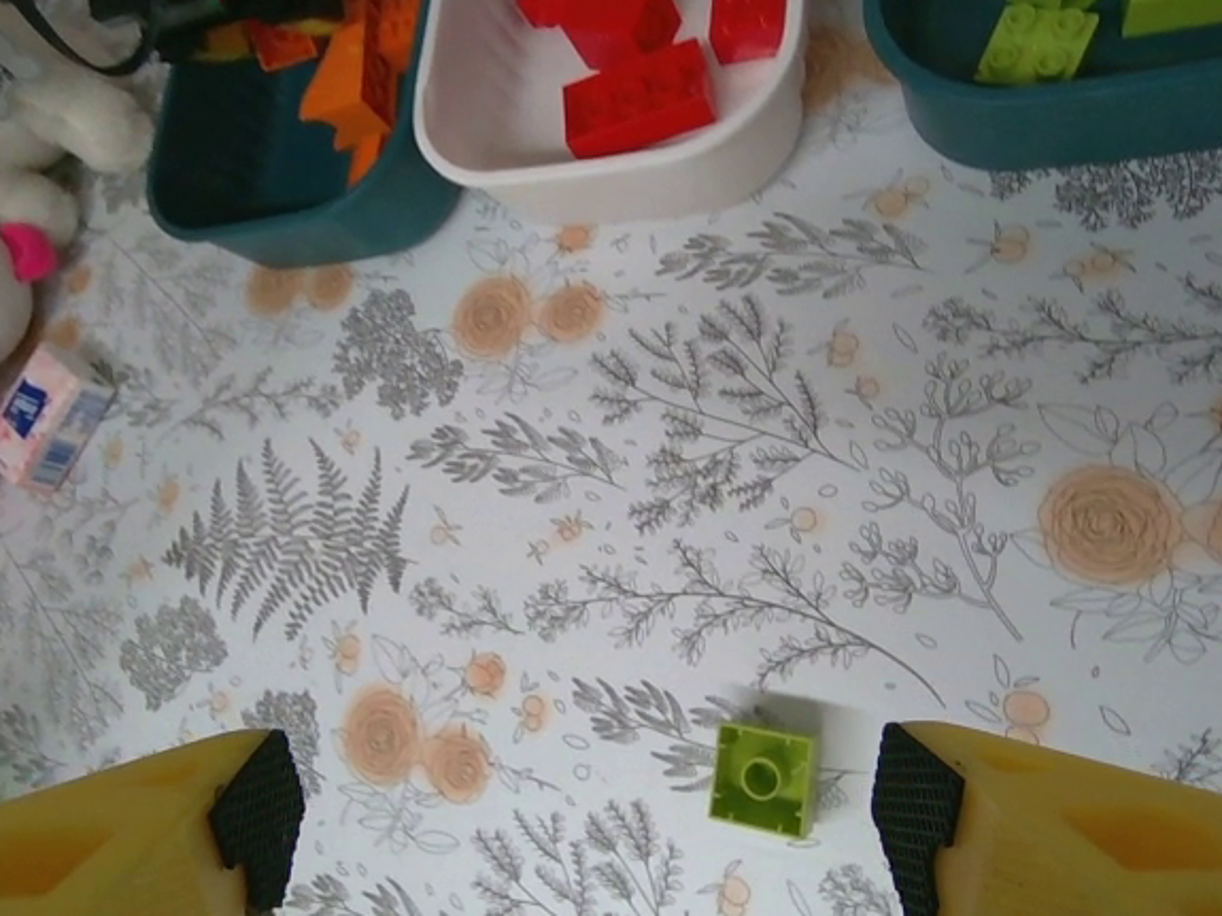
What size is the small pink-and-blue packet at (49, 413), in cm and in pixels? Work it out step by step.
Real size: about 7.9 cm
Edge pixels: (10, 481), (80, 360)
Size in pixels = sqrt((80 - 10)^2 + (481 - 360)^2) = 140 px
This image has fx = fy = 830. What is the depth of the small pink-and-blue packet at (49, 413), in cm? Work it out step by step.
Depth = focal length * real size / size in pixels = 830 * 7.9 / 140 = 46.8 cm
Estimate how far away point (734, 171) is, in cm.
32.1
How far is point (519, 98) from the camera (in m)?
0.404
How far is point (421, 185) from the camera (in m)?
0.382
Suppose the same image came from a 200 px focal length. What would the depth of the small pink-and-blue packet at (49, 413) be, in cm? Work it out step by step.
Depth = focal length * real size / size in pixels = 200 * 7.9 / 140 = 11.3 cm
